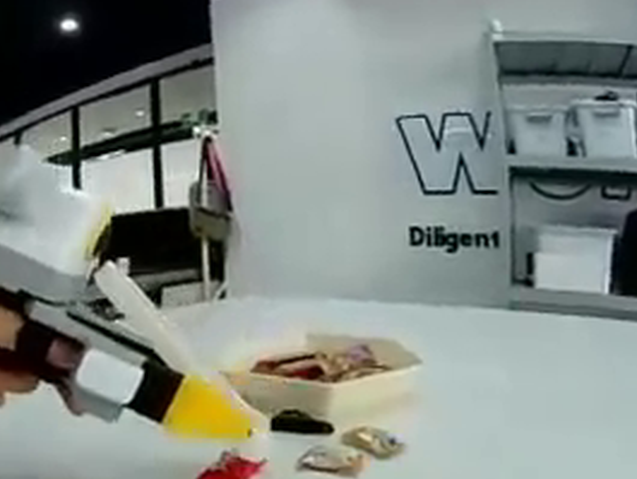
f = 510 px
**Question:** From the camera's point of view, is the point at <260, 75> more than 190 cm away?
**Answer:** yes

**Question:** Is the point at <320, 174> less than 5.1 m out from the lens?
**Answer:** yes

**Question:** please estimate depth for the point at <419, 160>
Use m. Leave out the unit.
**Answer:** 2.731

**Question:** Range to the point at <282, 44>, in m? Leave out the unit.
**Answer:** 2.937

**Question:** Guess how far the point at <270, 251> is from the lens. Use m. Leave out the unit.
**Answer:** 2.993

